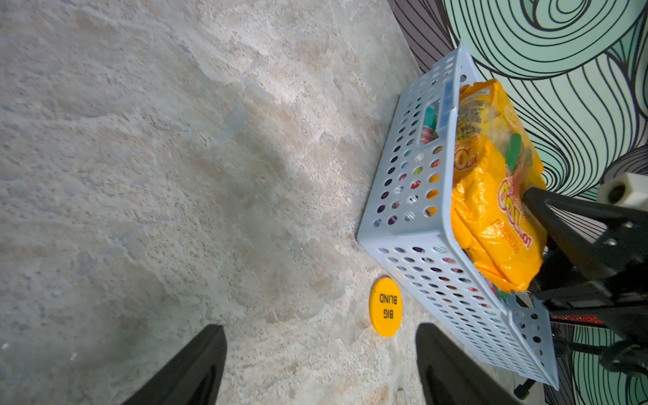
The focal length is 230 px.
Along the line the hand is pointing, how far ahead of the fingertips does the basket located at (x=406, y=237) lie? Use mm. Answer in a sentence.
The approach depth from the fingertips to the basket is about 74 mm.
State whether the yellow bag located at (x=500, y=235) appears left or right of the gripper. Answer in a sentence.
The side of the gripper that the yellow bag is on is the right.
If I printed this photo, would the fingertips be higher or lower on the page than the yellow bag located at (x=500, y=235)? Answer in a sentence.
The fingertips are lower in the photo.
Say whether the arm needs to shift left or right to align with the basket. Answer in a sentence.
For alignment with the basket, the direction of travel is right.
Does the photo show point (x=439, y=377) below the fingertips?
Yes.
